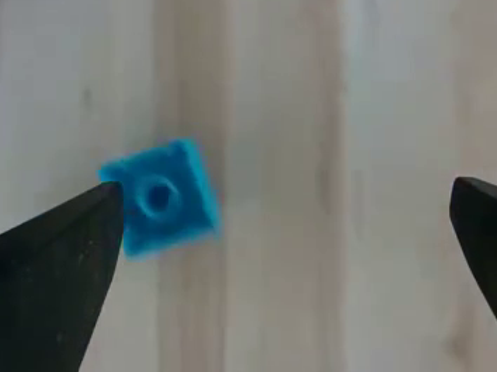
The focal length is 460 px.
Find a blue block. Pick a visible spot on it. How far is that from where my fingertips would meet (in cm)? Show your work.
Where the fingertips would meet: pixel (301, 206), depth ~ 10.9 cm
Blue block: pixel (171, 214), depth ~ 15.0 cm
Forward = object depth - fingertip depth = 15.0 - 10.9 = 4.1 cm
Right of the fingertips ~ -3.9 cm
Down from the fingertips ~ 1.0 cm
Distance = sqrt(forward**2 + right**2 + down**2) = sqrt(4.1**2 + (-3.9)**2 + 1.0**2) = 5.7 cm
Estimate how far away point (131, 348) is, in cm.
16.9
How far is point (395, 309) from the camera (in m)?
0.166
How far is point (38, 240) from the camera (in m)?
0.074
